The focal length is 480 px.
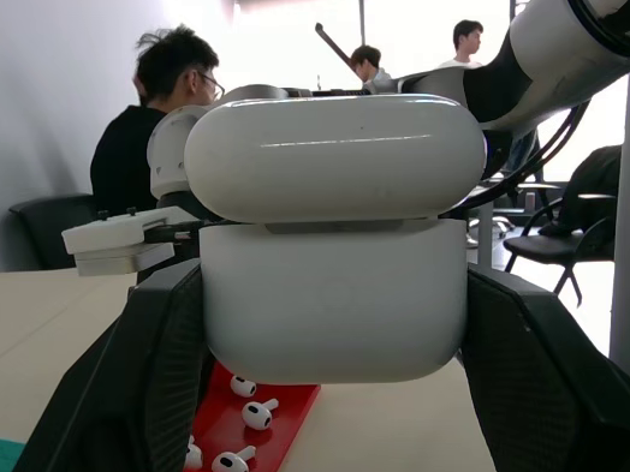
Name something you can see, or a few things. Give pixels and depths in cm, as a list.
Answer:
- case (336, 233): 8.4 cm

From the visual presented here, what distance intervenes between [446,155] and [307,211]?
0.081 ft

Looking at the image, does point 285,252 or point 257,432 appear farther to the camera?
point 257,432

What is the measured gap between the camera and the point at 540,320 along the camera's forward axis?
0.070 meters

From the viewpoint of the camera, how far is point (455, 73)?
336mm

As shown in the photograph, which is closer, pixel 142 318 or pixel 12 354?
pixel 142 318

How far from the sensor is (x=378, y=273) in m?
0.083

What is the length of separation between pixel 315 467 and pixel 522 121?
26.1 cm

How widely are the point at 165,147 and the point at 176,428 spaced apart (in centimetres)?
25.5

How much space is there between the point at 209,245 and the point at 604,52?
0.275 m

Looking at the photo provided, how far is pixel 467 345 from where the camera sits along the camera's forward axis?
0.091m

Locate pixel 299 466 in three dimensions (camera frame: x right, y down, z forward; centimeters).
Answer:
(-0.9, 12.9, 25.9)

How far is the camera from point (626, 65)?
0.273 meters

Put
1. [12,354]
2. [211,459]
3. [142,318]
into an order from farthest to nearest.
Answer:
[12,354] → [211,459] → [142,318]

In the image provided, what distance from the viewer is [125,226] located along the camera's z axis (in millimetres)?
220

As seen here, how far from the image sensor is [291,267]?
0.084 meters

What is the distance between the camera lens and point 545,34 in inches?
11.15

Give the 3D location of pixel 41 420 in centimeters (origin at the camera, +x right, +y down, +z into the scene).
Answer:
(-3.6, 2.4, 5.9)
